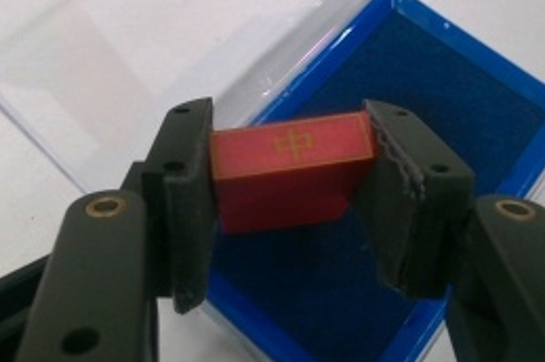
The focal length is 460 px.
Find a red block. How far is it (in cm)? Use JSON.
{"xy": [289, 167], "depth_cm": 9.8}
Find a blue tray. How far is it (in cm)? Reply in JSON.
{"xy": [337, 329], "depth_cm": 12.9}
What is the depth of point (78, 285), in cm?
6.0
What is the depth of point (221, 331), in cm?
14.1
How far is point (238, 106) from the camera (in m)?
0.170
